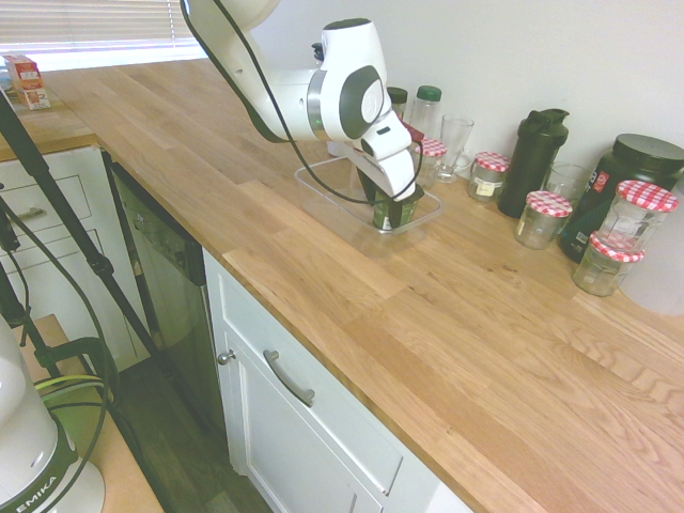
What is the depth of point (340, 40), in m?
0.549
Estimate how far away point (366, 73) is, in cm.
54.3
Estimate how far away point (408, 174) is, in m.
0.649
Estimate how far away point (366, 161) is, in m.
0.716
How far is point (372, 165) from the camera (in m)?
0.694
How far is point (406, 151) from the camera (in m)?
0.640
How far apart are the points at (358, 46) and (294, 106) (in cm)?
11.6
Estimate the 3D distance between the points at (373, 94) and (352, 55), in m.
0.057
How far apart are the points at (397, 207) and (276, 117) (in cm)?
27.3
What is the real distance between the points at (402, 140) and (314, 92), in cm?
15.9
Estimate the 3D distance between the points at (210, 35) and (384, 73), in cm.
26.6
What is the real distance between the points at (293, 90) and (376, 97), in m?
0.112
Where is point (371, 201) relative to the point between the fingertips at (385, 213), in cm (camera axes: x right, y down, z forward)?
-2.6, -2.6, 2.1
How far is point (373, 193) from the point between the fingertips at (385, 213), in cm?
4.7
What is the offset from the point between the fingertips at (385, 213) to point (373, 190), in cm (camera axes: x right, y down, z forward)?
-2.2, -4.5, 0.7
